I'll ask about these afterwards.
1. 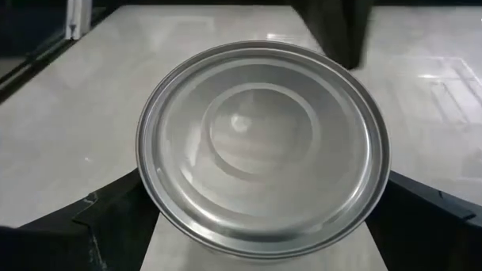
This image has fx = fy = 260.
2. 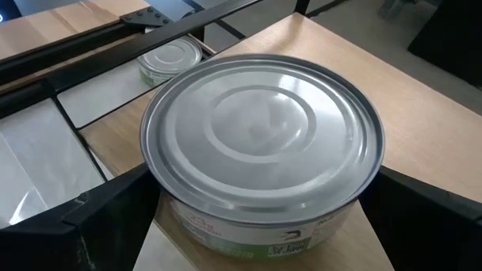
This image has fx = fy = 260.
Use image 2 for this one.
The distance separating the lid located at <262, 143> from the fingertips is 2 cm.
